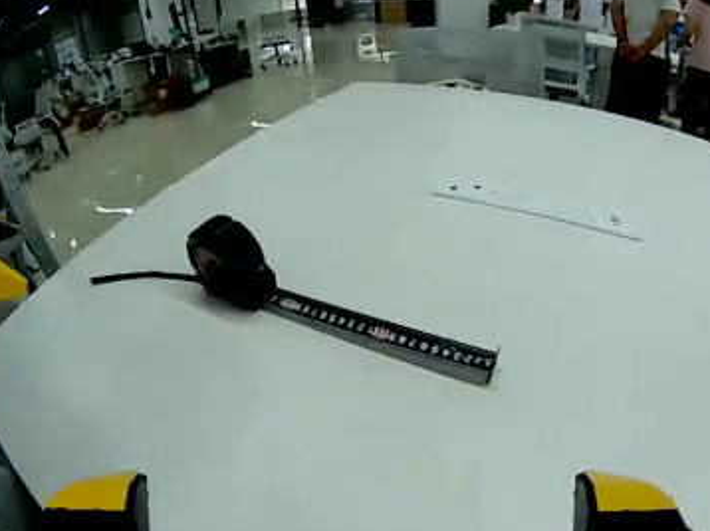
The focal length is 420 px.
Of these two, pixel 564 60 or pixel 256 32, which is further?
pixel 256 32

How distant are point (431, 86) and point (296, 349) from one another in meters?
0.940

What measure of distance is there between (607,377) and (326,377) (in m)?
0.245

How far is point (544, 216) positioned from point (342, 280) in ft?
0.920

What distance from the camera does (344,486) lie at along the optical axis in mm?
263

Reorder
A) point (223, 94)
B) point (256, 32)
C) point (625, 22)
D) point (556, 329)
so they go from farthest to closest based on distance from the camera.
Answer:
point (256, 32), point (223, 94), point (625, 22), point (556, 329)

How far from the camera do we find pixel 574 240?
46.4 cm

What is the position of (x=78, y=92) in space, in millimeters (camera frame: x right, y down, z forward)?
(-3493, -2219, 4125)

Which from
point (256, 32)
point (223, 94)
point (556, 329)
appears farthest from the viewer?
point (256, 32)

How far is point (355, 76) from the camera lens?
4396 millimetres

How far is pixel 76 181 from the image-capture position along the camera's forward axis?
305.5 cm

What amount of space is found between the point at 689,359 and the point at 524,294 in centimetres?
18.8

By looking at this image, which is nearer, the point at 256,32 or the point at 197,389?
the point at 197,389

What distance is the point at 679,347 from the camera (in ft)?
1.030

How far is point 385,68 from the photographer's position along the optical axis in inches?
181.16

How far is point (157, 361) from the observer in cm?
37.1

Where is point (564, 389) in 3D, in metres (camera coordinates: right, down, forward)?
(0.172, 0.101, 0.304)

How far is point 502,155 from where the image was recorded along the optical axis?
66.6 centimetres

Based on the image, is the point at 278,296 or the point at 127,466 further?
the point at 278,296

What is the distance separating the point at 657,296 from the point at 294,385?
39.0 centimetres

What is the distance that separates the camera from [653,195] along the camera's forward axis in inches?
21.39

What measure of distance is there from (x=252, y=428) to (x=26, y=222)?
903 millimetres

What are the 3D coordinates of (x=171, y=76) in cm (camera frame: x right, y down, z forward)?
(-216.2, -224.1, 424.9)
